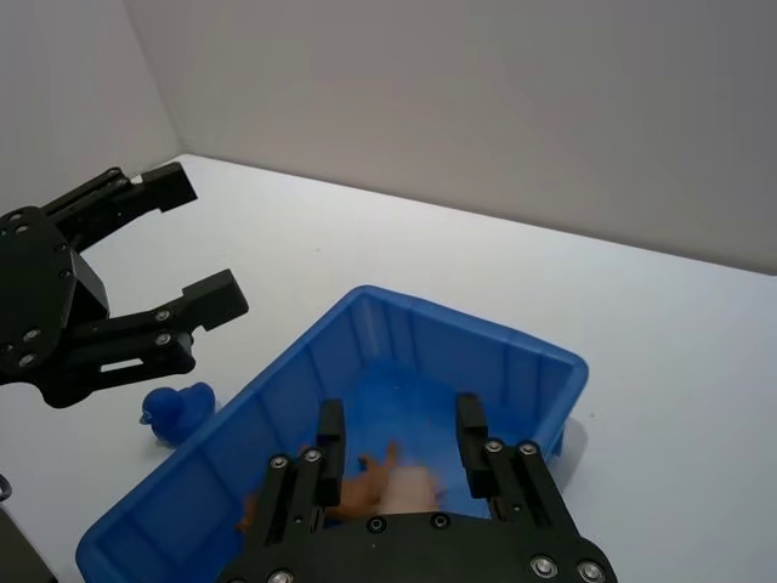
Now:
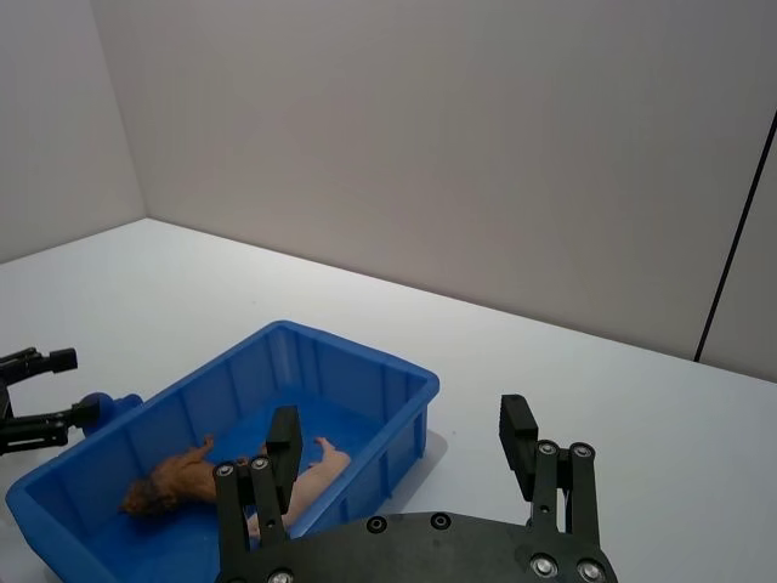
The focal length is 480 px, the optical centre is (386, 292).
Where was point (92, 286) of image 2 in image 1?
[141, 242]
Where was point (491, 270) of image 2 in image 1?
[610, 194]
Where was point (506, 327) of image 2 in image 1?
[633, 265]
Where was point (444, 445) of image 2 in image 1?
[584, 434]
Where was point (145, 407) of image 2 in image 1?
[220, 419]
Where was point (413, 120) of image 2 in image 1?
[507, 0]
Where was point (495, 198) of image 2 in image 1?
[624, 99]
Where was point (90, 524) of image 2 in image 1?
[178, 556]
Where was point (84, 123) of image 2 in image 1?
[101, 51]
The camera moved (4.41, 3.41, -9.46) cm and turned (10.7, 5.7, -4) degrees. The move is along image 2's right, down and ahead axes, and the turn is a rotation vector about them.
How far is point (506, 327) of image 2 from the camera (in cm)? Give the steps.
Match in image 1: (633, 265)
Lens distortion: small
Corrected for the turn = (633, 265) rotated by (-10.7, -5.7, 4) degrees = (576, 369)
Shift in x = 576 − 506 = 70 px
Pixels from centre = 576 − 386 = 190 px
Depth = (focal length × move right − pixels from centre × move ahead) ÷ shift = (480 × 4.41 − 190 × (-9.46)) ÷ 70 = (2116.8 − (-1797.4)) ÷ 70 = 3914.2 ÷ 70 = 55.9 cm
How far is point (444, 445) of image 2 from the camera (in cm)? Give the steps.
Match in image 1: (584, 434)
Lens distortion: small
Corrected for the turn = (584, 434) rotated by (-10.7, -5.7, 4) degrees = (529, 544)
Shift in y = 544 − 445 = 99 px
Pixels from centre = 544 − 292 = 252 px
Depth = (focal length × move down − pixels from centre × move ahead) ÷ shift = (480 × 3.41 − 252 × (-9.46)) ÷ 99 = (1636.8 − (-2383.92)) ÷ 99 = 4020.72 ÷ 99 = 40.6 cm
